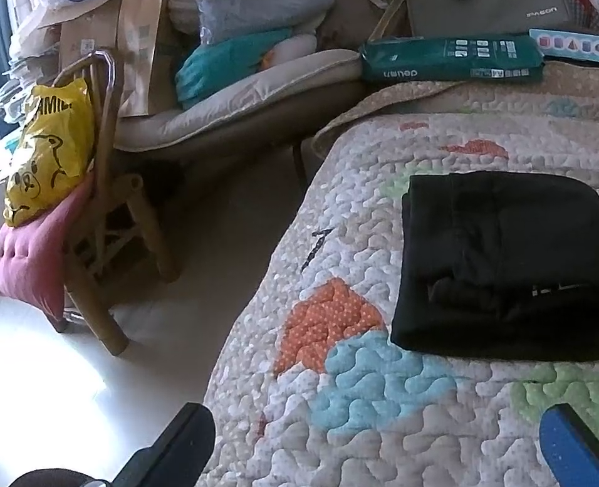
Please tell me the depth of the wooden chair at <98, 222> as seen from the camera.
Around 760 mm.
What's the depth of point <114, 115> in this frame?
Around 749 mm.
Work out how far the quilted heart-pattern bedspread at <380, 467> is from the camera's viewpoint.
Around 189 mm.
The black pants at <515, 263> — depth?
Around 225 mm.
